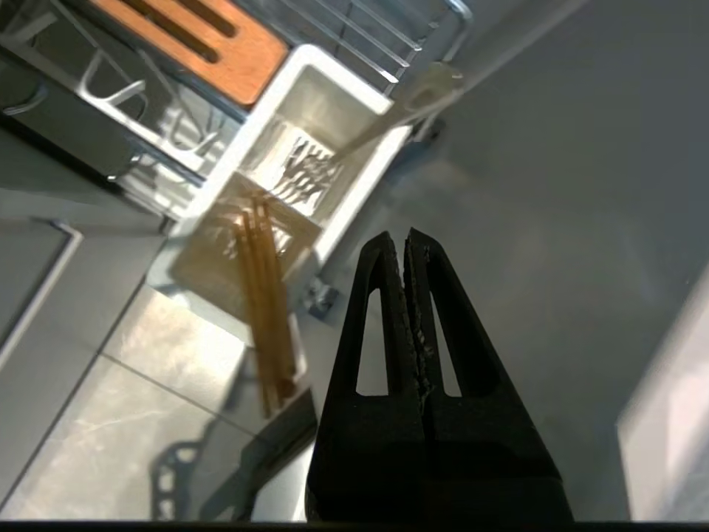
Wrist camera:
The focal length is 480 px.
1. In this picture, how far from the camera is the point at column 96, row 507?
860 mm.
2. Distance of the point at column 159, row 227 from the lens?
748 mm.
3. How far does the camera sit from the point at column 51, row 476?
847 mm.
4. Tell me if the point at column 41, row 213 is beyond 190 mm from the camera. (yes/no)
Yes.
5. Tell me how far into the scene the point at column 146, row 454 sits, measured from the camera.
866 mm.
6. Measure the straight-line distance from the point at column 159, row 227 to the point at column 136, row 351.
252 mm.
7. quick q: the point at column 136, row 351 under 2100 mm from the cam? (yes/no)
Yes.
